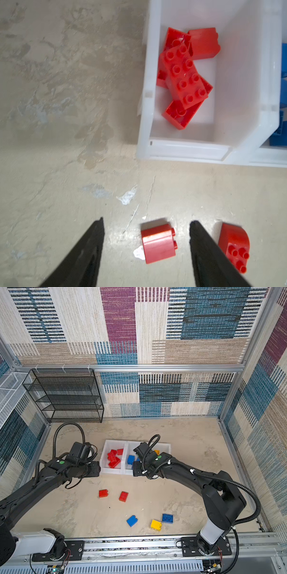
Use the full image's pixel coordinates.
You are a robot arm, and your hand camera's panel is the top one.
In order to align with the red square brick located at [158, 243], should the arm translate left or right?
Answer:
right
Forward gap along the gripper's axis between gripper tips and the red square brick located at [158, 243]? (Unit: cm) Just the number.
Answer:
6.2
